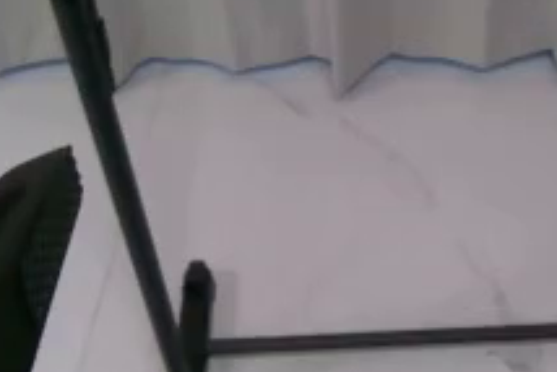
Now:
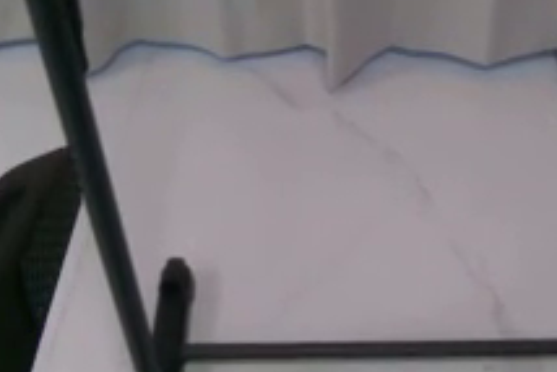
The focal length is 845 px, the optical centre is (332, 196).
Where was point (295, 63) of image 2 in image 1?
[302, 73]
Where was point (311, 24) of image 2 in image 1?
[315, 37]
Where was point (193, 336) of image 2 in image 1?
[216, 333]
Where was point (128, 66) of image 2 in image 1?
[144, 82]
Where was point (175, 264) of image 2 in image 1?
[197, 266]
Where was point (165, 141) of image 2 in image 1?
[182, 152]
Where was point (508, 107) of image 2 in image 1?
[505, 107]
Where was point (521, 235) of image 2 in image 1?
[520, 227]
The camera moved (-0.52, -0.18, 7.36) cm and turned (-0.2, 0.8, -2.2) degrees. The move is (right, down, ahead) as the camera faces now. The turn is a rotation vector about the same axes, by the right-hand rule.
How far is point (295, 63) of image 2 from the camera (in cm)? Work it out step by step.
In image 1: (302, 73)
Lens distortion: small
With the camera's turn undone = (302, 73) rotated by (0.2, -0.8, 2.2) degrees = (295, 69)
Disparity in y = 69 - 63 = 6 px, too small to triangulate
Depth by eye ≈ 137.4 cm
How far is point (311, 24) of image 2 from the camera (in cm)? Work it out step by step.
In image 1: (315, 37)
Lens distortion: small
With the camera's turn undone = (315, 37) rotated by (0.2, -0.8, 2.2) degrees = (309, 33)
Disparity in y = 33 - 24 = 9 px, too small to triangulate
Depth by eye ≈ 131.8 cm
